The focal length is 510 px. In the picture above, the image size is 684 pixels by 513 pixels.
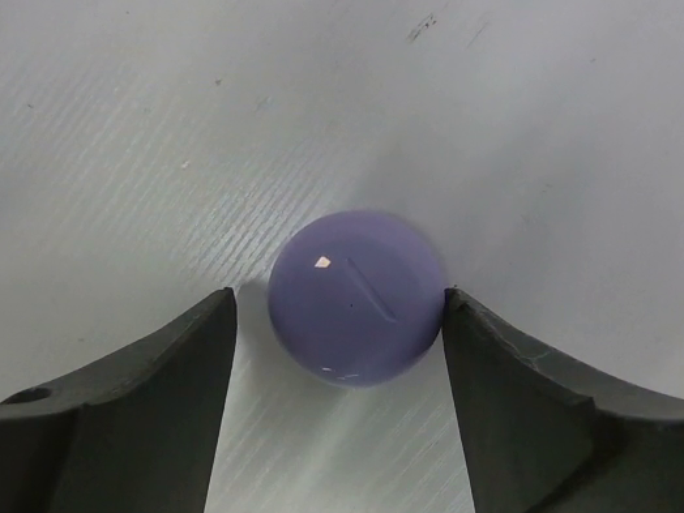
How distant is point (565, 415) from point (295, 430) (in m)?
0.104

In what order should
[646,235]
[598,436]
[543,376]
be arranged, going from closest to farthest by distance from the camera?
[598,436]
[543,376]
[646,235]

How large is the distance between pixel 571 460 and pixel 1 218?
17.3cm

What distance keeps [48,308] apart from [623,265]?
17.7cm

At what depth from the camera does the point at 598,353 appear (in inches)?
5.85

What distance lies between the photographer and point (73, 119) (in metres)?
0.159

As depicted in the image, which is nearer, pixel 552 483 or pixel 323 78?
pixel 552 483

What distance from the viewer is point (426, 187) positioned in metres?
0.150

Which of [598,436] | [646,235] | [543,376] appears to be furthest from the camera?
[646,235]

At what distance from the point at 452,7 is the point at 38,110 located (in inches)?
5.21

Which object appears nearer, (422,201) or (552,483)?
(552,483)

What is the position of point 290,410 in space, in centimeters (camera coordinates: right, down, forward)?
(-1.6, 4.7, 15.8)

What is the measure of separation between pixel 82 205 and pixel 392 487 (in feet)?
0.426

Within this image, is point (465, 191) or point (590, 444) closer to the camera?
point (590, 444)

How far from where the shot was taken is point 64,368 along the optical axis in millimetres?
164

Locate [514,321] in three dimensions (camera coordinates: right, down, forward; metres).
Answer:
(0.051, 0.019, 0.150)

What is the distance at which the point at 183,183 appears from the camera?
0.157 meters

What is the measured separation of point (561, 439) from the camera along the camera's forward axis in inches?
2.78

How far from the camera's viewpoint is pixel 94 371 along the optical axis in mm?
88

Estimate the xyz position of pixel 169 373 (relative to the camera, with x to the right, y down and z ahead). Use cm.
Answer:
(-3.2, 2.1, 9.4)

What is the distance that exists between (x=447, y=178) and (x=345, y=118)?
3.5 cm

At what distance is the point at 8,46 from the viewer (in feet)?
0.523

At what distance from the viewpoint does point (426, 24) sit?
0.148 m
